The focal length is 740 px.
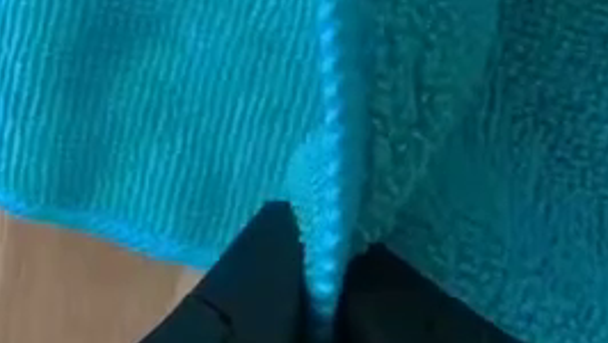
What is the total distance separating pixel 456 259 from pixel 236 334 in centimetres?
6.2

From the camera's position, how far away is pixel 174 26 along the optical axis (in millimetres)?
126

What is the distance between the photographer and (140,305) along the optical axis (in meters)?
0.153

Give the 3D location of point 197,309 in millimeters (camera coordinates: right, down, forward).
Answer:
(-10, 13, 71)

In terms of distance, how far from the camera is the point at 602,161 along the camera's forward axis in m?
0.117

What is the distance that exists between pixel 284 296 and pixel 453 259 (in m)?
0.053

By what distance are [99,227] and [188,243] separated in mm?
18

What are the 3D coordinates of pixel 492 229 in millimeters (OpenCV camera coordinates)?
(30, 9, 121)

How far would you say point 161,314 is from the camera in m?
0.153

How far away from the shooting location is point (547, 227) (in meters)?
0.121

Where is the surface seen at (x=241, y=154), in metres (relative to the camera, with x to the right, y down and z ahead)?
(-0.011, -0.003, 0.129)

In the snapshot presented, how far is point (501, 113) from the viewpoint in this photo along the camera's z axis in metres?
0.116

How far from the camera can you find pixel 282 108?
125mm

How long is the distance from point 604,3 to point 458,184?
34 mm

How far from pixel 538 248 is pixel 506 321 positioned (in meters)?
0.013

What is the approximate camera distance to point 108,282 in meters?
0.153

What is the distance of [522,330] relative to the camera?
0.126 metres
